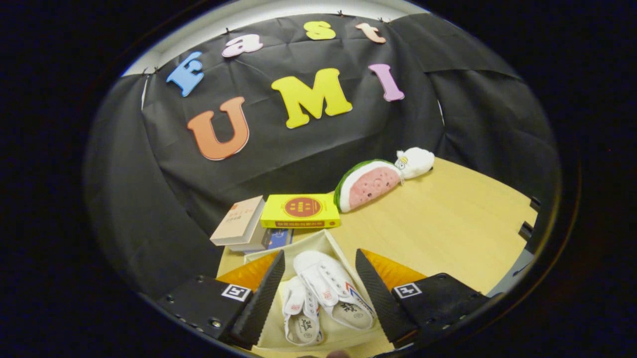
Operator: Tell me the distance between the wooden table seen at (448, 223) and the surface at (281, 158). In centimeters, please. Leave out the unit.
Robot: 73.7
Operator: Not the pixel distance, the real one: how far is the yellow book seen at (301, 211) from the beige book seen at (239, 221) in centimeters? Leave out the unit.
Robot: 23.1
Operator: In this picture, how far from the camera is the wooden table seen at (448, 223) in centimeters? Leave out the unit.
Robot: 35.5
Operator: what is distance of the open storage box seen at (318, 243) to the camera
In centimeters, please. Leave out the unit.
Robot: 29.0
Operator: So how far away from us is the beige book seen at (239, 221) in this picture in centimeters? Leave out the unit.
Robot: 49.5
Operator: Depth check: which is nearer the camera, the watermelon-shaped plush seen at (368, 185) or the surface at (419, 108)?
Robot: watermelon-shaped plush seen at (368, 185)
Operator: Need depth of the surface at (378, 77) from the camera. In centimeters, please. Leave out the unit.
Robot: 68.2
